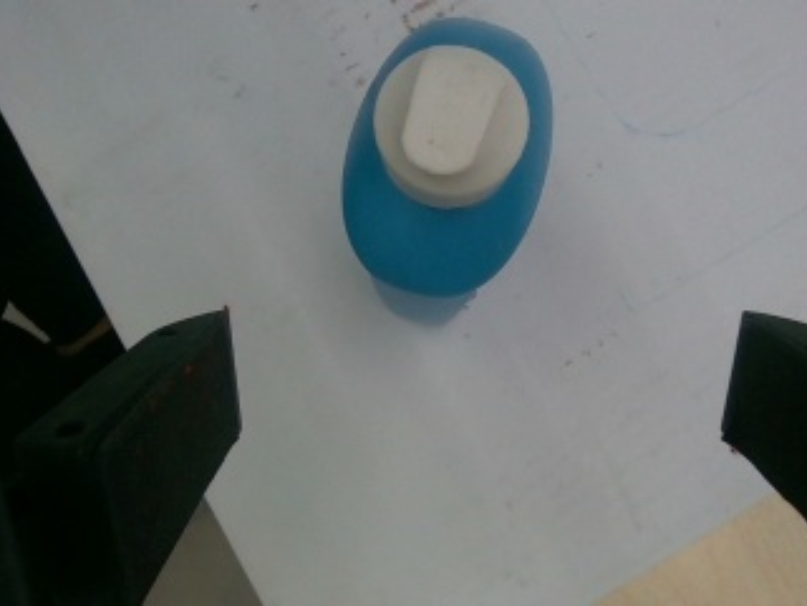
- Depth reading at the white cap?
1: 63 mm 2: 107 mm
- 2: 107 mm
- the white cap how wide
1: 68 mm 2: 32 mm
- 2: 32 mm
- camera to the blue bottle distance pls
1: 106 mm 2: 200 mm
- 1: 106 mm
